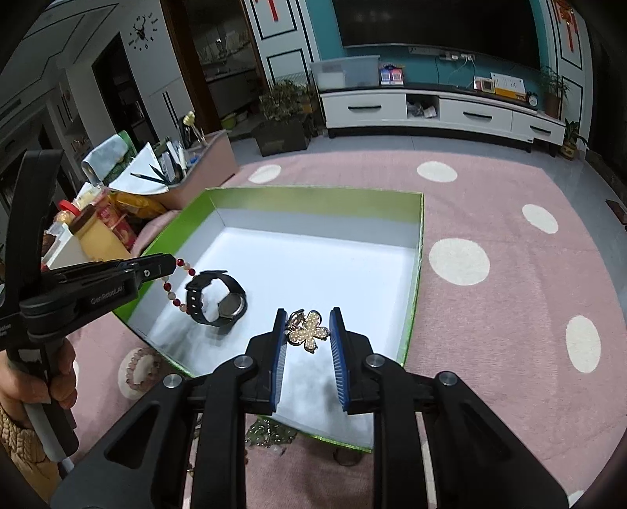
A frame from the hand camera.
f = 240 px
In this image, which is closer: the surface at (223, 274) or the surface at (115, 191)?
The surface at (223, 274)
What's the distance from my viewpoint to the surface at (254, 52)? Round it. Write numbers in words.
One hundred forty-nine centimetres
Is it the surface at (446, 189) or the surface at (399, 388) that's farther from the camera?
The surface at (446, 189)
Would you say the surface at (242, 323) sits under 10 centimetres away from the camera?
No
